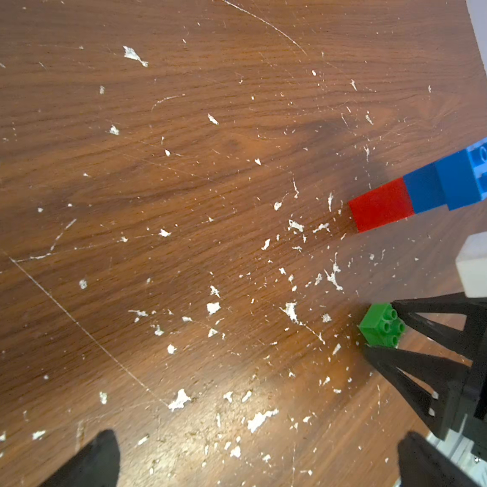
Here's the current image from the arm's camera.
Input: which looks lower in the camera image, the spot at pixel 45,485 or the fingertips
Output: the spot at pixel 45,485
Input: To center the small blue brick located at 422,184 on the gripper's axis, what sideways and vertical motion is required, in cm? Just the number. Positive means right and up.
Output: [13, 4]
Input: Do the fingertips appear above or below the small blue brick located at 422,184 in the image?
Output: below
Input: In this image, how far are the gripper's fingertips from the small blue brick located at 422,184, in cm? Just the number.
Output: 21
